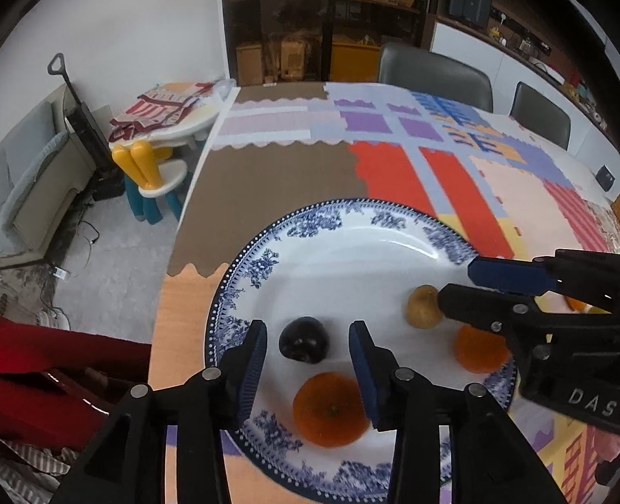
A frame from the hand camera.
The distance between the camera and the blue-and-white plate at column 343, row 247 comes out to 18.7cm.
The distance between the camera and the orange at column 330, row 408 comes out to 9.7cm.
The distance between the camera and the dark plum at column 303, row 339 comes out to 12.7cm.
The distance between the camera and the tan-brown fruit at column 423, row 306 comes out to 14.1cm.
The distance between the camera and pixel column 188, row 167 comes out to 110.8cm.
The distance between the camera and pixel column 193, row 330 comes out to 14.7cm.
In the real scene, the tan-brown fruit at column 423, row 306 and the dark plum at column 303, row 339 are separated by 7.6cm, point to point.
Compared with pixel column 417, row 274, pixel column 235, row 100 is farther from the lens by 19.3cm.
